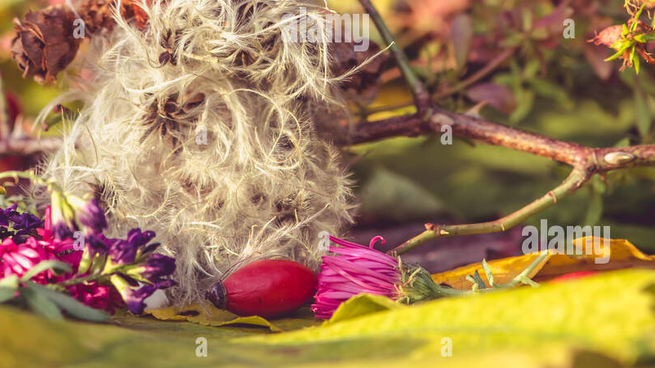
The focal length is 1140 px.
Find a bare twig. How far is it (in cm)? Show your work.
Pixel: (506, 219)
Endpoints: (392, 253), (587, 176)
Size in the image = √((587 - 392)² + (253 - 176)²) = 210 px
Physical size ≈ 3.8 cm
Distance from the camera = focal length × physical size / size in the image = 1140 × 3.8 / 210 = 20.6 cm
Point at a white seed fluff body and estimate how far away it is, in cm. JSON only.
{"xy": [208, 113], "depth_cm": 21.3}
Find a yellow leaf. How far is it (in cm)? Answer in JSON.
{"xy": [570, 263], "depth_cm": 21.1}
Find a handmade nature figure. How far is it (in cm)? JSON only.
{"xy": [196, 24], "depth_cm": 20.6}
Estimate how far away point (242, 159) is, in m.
0.211
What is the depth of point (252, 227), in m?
0.217
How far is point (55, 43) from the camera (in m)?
0.218
